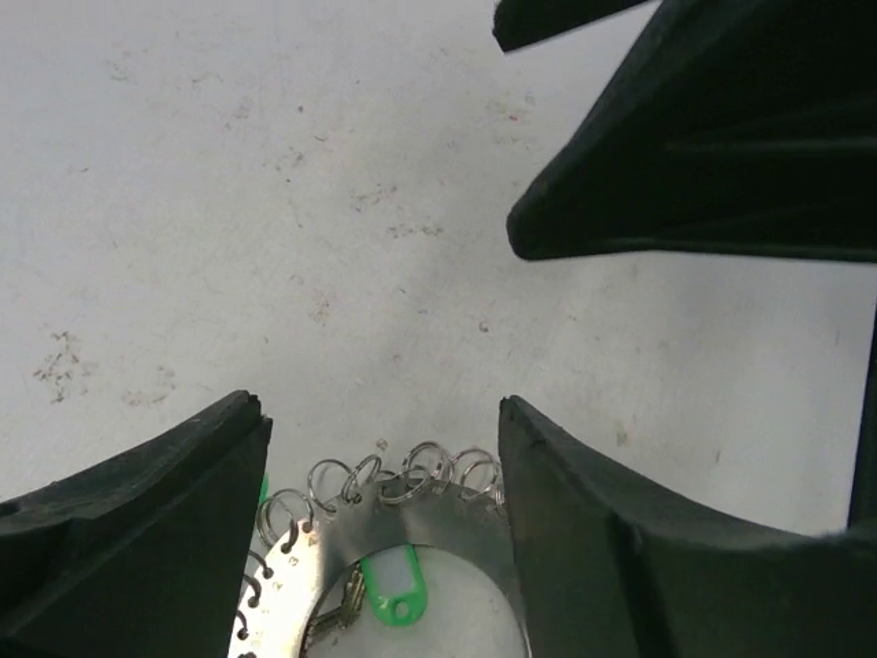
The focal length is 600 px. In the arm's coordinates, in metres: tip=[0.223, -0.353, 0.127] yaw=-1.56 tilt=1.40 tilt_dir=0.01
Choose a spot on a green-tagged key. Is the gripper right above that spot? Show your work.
Green-tagged key: pixel (395, 581)
Where the gripper would land: (384, 512)
Offset right in the picture ≈ 0.005 m
Offset up in the picture ≈ -0.027 m
Picture right, in the arm's axes = (cos(yaw), sin(yaw)) = (cos(-1.56), sin(-1.56)) = (0.011, -1.000)
Picture up, in the arm's axes = (-sin(yaw), cos(yaw)) = (1.000, 0.011)
Move = offset right · picture right + offset up · picture up = 0.005 · (0.011, -1.000) + (-0.027) · (1.000, 0.011) = (-0.027, -0.005) m
Goal = tip + move = (0.223, -0.353) + (-0.027, -0.005) = (0.196, -0.358) m
Length of the move = √((-0.027)² + (-0.005)²) = 0.027 m
Lined up (within 0.02 m)? 0.027 ≥ 0.02, so no
